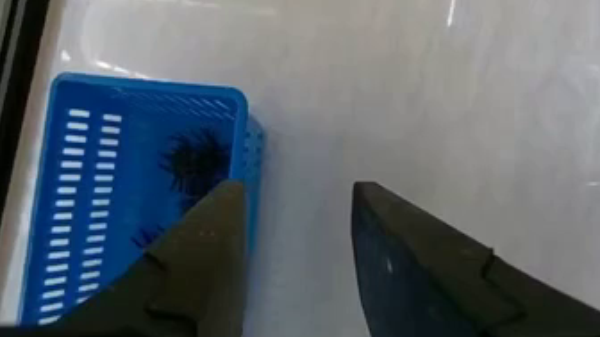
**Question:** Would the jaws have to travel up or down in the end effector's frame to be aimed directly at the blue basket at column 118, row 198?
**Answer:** The gripper should go down.

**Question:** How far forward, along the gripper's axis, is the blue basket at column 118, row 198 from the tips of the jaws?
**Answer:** It's 204mm.

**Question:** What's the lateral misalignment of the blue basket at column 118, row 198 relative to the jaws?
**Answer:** Around 87mm left.

